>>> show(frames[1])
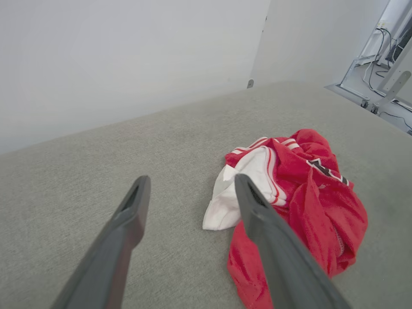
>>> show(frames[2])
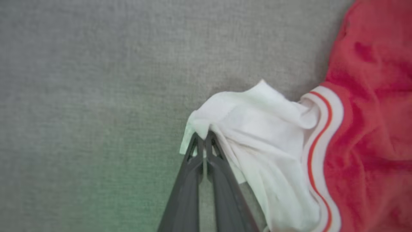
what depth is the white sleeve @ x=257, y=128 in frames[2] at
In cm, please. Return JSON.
{"value_cm": 10.8}
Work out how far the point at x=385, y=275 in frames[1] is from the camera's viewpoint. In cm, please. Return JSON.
{"value_cm": 27.1}
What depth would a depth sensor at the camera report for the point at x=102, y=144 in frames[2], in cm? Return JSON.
{"value_cm": 10.2}
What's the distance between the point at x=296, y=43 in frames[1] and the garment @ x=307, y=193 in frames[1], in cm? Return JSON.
{"value_cm": 94.5}
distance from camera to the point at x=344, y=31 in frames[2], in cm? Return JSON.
{"value_cm": 11.9}
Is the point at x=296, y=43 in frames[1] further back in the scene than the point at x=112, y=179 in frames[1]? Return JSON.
{"value": true}
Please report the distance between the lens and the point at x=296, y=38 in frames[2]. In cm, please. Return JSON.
{"value_cm": 12.1}
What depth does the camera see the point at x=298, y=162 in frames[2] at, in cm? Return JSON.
{"value_cm": 11.0}
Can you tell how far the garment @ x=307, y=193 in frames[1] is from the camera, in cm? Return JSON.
{"value_cm": 23.2}
